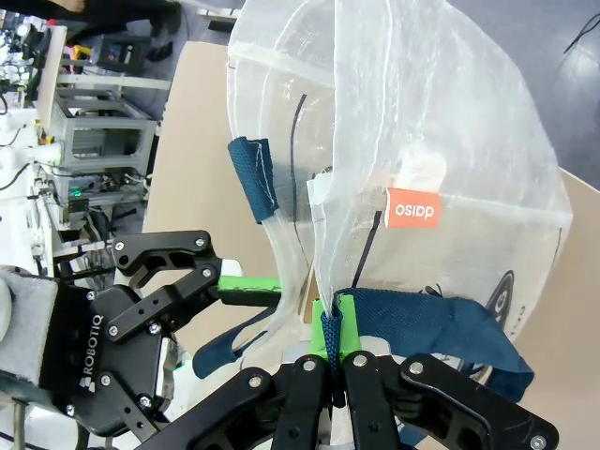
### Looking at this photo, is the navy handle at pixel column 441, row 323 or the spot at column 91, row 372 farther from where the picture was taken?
the navy handle at pixel column 441, row 323

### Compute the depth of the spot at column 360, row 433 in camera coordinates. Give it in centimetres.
7.2 cm

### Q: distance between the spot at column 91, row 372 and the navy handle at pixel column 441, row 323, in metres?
0.182 m

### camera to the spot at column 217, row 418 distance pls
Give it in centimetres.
7.9 cm

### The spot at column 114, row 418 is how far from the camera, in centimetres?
12.5 cm

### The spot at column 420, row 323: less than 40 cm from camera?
yes

